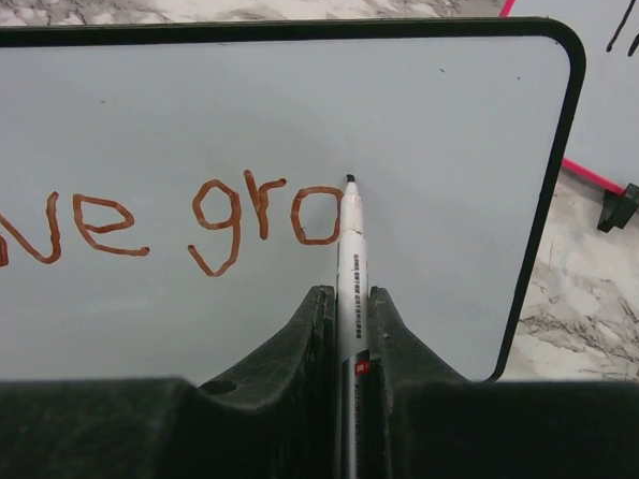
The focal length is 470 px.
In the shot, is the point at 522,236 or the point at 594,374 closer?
the point at 522,236

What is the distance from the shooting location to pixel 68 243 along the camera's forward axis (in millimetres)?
205

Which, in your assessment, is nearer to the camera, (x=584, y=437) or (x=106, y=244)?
(x=584, y=437)

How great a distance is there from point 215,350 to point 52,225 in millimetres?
95

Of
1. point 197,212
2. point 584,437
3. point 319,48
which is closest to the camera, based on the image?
point 584,437

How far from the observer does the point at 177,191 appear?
0.621 ft

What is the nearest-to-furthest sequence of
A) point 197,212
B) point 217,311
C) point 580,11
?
1. point 197,212
2. point 217,311
3. point 580,11

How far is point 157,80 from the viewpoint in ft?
0.536

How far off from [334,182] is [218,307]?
0.286 ft

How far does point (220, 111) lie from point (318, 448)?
0.396ft

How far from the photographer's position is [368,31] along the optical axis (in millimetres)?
152

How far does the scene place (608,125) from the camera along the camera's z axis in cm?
30.0

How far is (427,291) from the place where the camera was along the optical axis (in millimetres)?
222

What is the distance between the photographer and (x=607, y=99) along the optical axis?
0.295 meters

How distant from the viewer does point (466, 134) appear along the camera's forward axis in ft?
0.567

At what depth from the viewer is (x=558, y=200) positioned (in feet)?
1.108

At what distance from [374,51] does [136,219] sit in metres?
0.115

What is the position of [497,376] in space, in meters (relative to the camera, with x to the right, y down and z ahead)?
(0.105, 0.081, 0.265)

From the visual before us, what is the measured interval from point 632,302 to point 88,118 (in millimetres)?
349

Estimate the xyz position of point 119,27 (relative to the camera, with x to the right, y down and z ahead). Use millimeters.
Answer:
(-63, -68, 155)

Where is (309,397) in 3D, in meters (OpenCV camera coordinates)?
(-0.002, 0.028, 0.083)

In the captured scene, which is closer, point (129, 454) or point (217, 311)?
point (129, 454)

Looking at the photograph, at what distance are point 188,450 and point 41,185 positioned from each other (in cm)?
17.9
